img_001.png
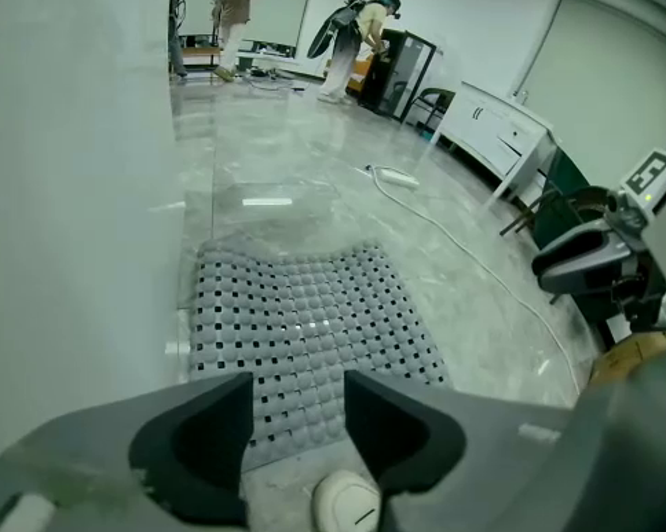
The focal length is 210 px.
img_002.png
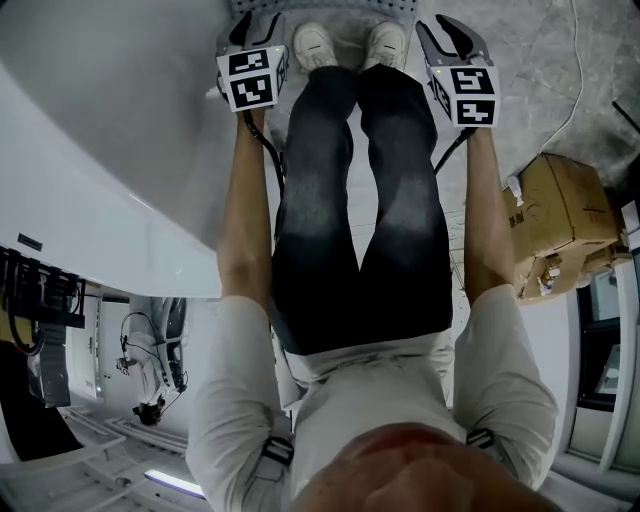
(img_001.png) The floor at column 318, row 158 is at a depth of 817 mm.
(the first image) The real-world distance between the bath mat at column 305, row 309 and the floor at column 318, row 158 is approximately 695 mm.
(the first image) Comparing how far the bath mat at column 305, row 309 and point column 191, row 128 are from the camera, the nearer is the bath mat at column 305, row 309.
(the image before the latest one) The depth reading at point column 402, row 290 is 430 mm.
